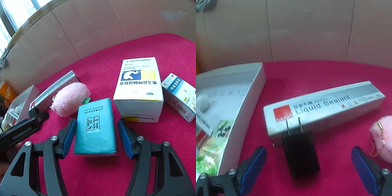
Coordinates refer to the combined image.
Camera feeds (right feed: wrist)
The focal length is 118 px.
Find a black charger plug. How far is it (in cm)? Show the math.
Position in the image: (300, 153)
Endpoints: (284, 151), (313, 143)
Size in pixels = √((313 - 284)² + (151 - 143)²) = 30 px
Actual size ≈ 3.0 cm
Distance from the camera = focal length · actual size / size in pixels = 118 · 3.0 / 30 = 11.8 cm
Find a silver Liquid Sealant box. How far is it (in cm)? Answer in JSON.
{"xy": [326, 107], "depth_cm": 14.0}
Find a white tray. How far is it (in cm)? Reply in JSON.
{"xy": [257, 84], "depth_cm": 18.2}
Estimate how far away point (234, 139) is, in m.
0.113
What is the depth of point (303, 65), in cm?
27.1
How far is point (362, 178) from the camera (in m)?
0.075
